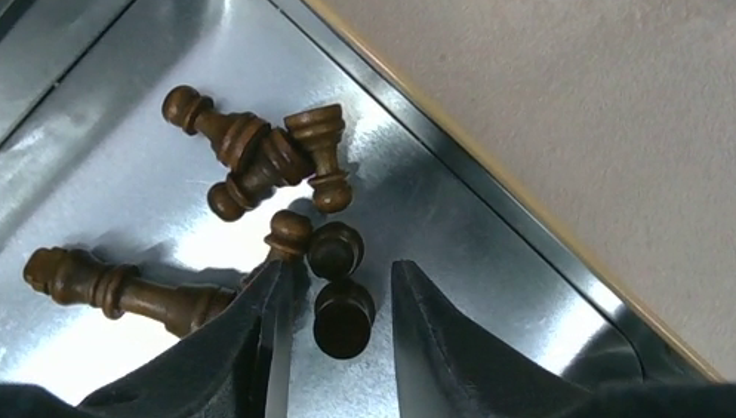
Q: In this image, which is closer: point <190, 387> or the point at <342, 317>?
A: point <190, 387>
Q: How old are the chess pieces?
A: Can't tell from the photo
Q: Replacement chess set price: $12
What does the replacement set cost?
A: The replacement chess set costs $12.
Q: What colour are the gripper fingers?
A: The gripper fingers are black.
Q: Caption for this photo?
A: Chess pieces in a metal tray
